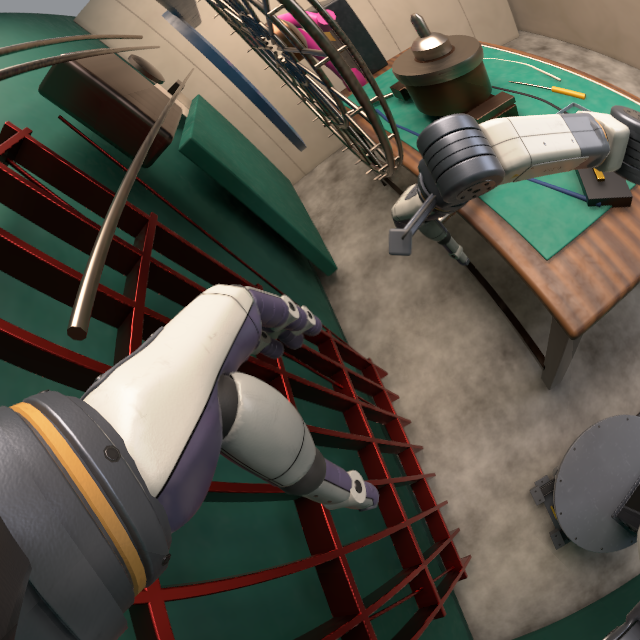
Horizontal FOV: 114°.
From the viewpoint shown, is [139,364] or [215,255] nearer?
[139,364]

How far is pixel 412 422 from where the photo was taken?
4.468 feet

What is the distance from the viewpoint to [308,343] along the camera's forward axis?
4.227 ft

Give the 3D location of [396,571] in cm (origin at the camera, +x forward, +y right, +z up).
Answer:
(75.2, 23.3, -76.5)

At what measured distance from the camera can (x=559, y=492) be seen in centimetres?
71.1

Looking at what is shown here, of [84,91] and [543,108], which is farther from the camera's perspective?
[543,108]

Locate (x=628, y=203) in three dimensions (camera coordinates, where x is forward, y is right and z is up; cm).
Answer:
(49.3, 75.6, 28.5)

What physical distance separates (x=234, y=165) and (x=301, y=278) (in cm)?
70.4

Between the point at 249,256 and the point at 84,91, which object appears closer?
the point at 84,91

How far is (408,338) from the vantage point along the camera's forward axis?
60.71 inches

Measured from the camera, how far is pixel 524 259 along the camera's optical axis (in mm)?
647

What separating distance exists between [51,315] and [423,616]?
39.25 inches

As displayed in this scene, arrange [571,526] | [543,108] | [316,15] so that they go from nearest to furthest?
[571,526] < [543,108] < [316,15]

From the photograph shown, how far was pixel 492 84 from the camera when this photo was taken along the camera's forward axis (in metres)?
0.89

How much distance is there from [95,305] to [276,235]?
1539 millimetres

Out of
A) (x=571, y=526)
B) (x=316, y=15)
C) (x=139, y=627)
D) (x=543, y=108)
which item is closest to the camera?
(x=139, y=627)

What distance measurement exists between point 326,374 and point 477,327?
2.592 feet

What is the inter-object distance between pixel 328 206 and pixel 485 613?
261.9 centimetres

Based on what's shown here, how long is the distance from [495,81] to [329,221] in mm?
1504

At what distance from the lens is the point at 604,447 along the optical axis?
67.6 centimetres

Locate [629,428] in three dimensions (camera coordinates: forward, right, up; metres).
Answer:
(0.641, 0.979, -0.343)

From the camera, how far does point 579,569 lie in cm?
67.0

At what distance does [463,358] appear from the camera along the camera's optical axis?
1341 millimetres
